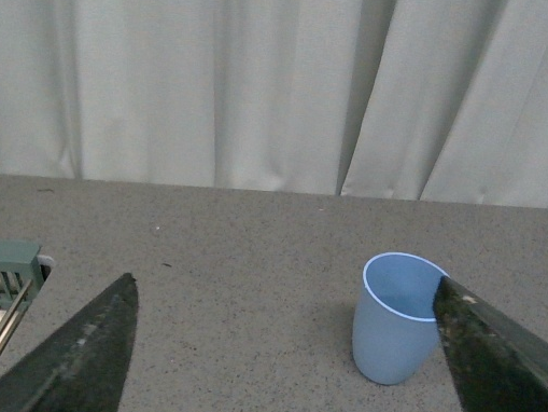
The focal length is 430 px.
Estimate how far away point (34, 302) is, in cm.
45.7
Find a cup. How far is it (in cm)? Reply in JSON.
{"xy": [395, 325], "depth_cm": 33.4}
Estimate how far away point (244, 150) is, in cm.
64.4
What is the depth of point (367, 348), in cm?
37.2
